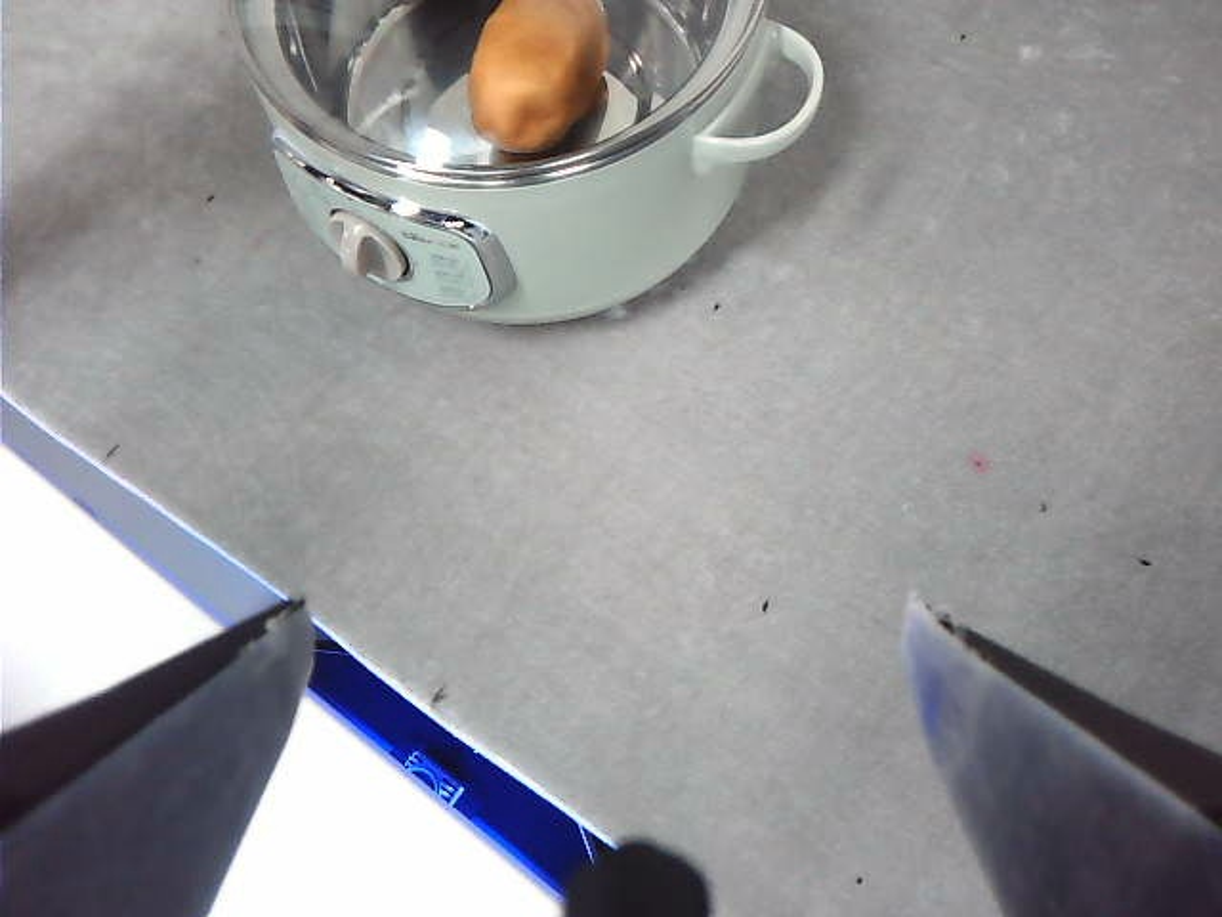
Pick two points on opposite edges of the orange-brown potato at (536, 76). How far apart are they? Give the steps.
Actual span: about 6.6 cm
Edge pixels: (470, 76), (602, 76)
Apparent span = 602 - 470 = 132 px
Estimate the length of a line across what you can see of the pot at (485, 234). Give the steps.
Actual span: about 21.4 cm
Edge pixels: (277, 161), (753, 161)
Apparent span = 753 - 277 = 476 px
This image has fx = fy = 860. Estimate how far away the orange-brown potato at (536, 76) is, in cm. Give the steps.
Depth = focal length * actual span / apparent span = 860 * 6.6 / 132 = 43.0 cm
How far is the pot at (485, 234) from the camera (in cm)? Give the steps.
Depth = focal length * actual span / apparent span = 860 * 21.4 / 476 = 38.7 cm
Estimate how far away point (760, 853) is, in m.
0.387
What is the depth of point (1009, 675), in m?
0.107
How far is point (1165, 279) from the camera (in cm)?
47.1
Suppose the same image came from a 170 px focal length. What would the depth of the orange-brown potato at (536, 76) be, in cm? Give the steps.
Depth = focal length * actual span / apparent span = 170 * 6.6 / 132 = 8.5 cm
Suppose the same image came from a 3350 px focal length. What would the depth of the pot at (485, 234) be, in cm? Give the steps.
Depth = focal length * actual span / apparent span = 3350 * 21.4 / 476 = 150.6 cm
